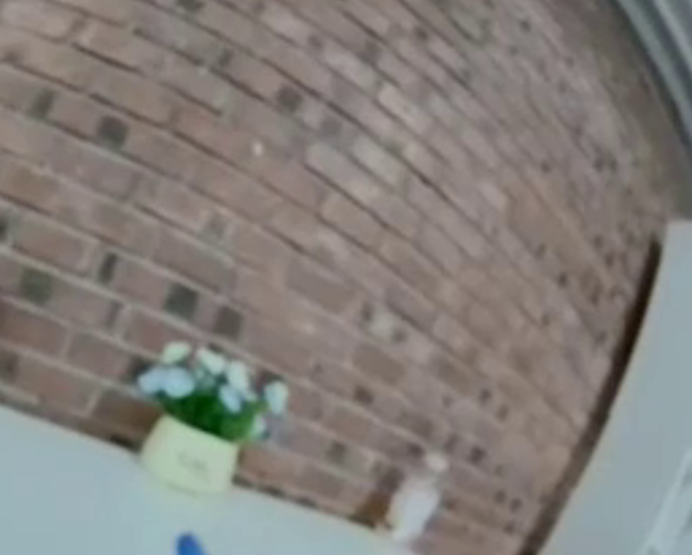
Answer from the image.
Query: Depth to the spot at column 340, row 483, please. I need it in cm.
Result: About 66.0 centimeters.
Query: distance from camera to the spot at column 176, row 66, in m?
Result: About 0.552 meters.
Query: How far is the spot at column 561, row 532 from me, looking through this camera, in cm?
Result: About 92.5 centimeters.
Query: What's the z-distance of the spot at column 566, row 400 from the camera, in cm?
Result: About 102.5 centimeters.
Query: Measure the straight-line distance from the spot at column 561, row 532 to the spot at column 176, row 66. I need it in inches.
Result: About 50.7 inches.
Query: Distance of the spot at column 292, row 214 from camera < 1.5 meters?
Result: Yes.
